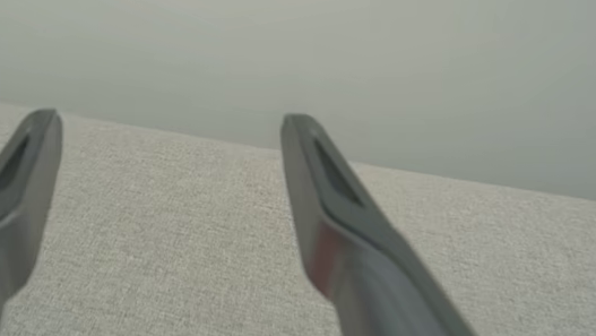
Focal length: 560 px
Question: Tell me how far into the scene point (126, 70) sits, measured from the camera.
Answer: Roughly 64.2 centimeters.

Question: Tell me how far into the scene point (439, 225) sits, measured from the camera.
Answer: Roughly 40.0 centimeters.

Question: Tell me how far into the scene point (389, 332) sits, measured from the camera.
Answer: Roughly 7.5 centimeters.

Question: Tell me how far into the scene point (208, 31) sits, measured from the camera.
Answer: Roughly 59.6 centimeters.

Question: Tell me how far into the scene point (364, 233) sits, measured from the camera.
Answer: Roughly 8.6 centimeters.

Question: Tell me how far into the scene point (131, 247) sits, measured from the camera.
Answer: Roughly 32.5 centimeters.

